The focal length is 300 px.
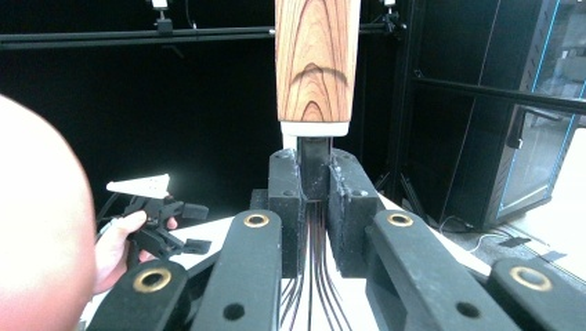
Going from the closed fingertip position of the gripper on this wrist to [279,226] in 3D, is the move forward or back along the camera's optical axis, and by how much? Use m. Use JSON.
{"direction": "back", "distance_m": 0.041}

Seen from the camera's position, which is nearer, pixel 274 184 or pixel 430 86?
pixel 274 184

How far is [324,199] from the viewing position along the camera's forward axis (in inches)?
3.89

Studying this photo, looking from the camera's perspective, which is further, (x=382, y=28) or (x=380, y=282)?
(x=382, y=28)

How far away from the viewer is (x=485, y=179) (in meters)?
1.499

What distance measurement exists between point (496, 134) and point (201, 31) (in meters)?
1.355

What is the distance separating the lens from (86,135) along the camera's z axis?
1052mm

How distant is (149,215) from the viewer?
0.439 m

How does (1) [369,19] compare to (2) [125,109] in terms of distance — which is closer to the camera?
(2) [125,109]

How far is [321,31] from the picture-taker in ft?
0.268

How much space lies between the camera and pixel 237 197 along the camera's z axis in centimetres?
139.3

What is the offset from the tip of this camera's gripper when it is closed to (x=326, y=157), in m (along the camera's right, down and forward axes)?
(0.002, -0.009, -0.017)

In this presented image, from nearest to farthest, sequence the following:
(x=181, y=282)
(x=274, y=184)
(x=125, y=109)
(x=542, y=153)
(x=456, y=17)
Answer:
(x=181, y=282)
(x=274, y=184)
(x=125, y=109)
(x=456, y=17)
(x=542, y=153)

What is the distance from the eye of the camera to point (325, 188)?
98 millimetres

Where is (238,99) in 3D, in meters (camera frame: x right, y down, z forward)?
(-0.224, -0.270, 1.243)

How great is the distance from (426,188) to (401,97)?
542 millimetres

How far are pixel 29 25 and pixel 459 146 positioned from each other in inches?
67.74

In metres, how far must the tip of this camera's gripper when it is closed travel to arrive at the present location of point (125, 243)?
0.414

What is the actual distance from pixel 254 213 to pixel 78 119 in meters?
1.208

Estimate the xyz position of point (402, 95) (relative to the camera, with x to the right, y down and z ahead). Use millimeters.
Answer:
(544, -343, 1478)

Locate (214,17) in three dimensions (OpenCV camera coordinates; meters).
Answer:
(-0.295, -0.564, 1.136)

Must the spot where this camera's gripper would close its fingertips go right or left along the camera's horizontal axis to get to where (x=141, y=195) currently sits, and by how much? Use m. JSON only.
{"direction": "left", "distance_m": 0.218}

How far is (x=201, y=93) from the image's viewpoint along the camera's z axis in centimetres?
117.1

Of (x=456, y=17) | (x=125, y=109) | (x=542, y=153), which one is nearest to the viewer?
(x=125, y=109)

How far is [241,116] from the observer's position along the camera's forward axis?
1.273 meters

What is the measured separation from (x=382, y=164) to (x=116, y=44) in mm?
1347

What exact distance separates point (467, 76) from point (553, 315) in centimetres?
151.0
